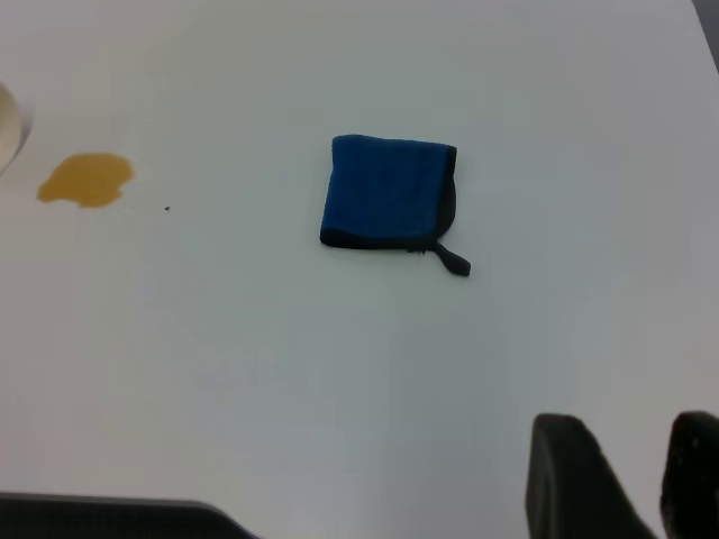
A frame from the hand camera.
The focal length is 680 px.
Prompt: Tell me if the stain at (x=88, y=180) would slide into a 100 millimeters opening without touching the sides.
Response: Yes.

